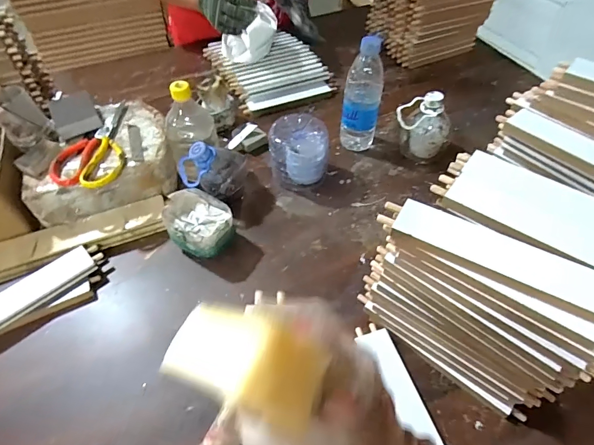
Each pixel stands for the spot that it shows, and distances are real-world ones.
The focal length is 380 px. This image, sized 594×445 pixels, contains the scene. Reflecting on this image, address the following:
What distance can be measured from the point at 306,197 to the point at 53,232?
420mm

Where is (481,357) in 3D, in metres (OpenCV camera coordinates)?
(0.208, 0.152, 0.429)

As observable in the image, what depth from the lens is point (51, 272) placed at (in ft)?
1.848

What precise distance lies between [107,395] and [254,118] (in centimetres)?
58.5

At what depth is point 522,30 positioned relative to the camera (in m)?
1.455

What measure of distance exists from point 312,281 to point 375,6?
75.1cm

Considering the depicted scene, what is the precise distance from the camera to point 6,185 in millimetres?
569

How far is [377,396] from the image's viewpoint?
224 mm

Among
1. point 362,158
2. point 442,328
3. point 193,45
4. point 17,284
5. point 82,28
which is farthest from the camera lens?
point 82,28

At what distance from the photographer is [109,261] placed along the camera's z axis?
0.611 meters

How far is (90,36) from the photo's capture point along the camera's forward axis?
1610 mm

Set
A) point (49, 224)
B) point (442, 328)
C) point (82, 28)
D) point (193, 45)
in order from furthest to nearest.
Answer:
point (82, 28)
point (193, 45)
point (49, 224)
point (442, 328)

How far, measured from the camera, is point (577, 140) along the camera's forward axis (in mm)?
488

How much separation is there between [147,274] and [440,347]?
0.433 meters

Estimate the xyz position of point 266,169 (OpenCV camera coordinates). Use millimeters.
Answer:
(-58, -102, 729)

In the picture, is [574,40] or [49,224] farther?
[574,40]

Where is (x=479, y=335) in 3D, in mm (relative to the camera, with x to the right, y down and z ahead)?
(194, 120, 406)

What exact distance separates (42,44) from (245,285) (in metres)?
1.554

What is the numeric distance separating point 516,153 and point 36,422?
2.416ft

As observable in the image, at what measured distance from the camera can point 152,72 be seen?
0.930 metres

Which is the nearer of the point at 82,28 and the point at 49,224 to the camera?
the point at 49,224

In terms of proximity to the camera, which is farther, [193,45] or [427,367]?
[193,45]

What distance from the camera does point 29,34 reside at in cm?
146.4
